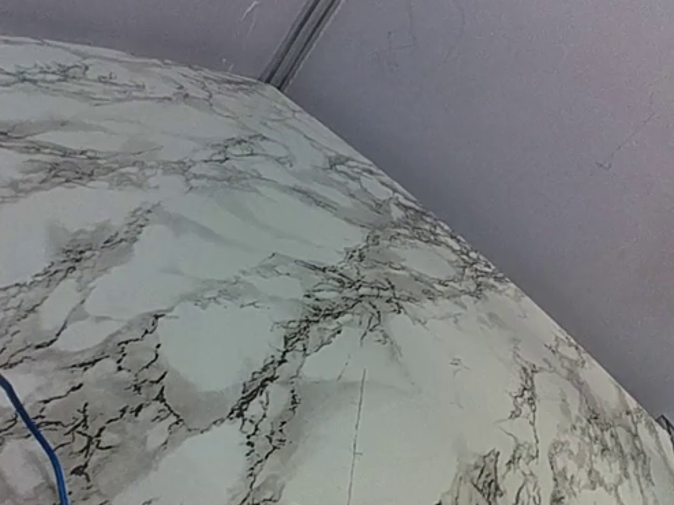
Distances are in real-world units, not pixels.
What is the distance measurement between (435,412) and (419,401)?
1.1 cm

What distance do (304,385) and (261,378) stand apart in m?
0.02

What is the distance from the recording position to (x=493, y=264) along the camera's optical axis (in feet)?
1.80

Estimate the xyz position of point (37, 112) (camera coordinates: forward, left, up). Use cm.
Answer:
(24.3, 19.0, 9.2)

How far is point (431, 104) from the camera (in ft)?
1.87

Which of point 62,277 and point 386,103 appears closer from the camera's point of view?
point 62,277

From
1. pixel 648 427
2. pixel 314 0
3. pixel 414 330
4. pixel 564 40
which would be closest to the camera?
pixel 414 330

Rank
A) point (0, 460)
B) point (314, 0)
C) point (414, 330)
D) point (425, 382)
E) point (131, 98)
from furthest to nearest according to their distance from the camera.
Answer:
1. point (314, 0)
2. point (131, 98)
3. point (414, 330)
4. point (425, 382)
5. point (0, 460)

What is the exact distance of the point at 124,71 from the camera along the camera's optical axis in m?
0.38

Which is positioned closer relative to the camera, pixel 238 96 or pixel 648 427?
pixel 648 427

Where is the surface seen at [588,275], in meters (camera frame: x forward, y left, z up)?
(0.493, -0.299, -0.023)

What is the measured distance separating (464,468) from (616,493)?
0.15 metres

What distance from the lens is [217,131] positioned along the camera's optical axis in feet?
1.22

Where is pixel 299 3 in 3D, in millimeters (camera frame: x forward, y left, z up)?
(601, 57, 360)

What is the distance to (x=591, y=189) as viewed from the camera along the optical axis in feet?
1.58

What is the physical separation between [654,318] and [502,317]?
24.6cm

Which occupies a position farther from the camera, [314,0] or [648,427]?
[314,0]

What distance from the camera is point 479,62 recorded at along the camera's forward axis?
0.53m

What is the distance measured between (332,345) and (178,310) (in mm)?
78

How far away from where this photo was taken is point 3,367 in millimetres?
117

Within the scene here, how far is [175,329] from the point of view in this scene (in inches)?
6.87

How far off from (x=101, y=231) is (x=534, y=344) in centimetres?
34.7

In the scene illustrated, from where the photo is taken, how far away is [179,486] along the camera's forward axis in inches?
4.80
